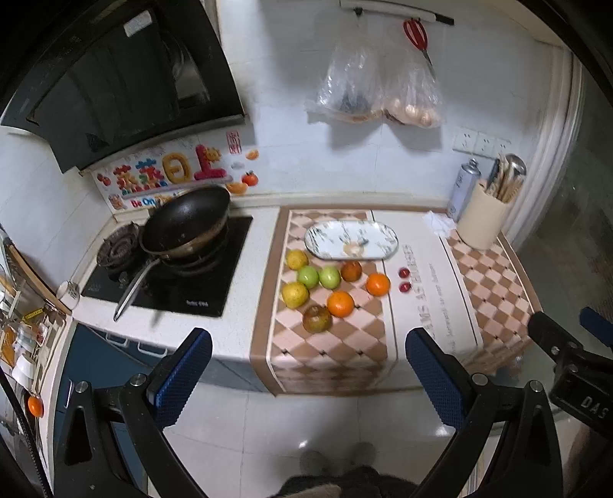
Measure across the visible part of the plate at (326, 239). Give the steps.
Physical size ≈ 27.6 cm
Edge pixels: (304, 240), (397, 240)
Apparent size = 397 - 304 = 93 px
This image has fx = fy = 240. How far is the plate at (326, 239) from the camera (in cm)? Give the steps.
Depth = focal length · physical size / apparent size = 240 · 27.6 / 93 = 71.2 cm
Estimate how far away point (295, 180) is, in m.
0.77
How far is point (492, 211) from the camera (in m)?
0.53
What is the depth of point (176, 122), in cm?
51.3
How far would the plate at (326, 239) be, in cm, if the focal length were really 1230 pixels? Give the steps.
Depth = focal length · physical size / apparent size = 1230 · 27.6 / 93 = 365.0 cm
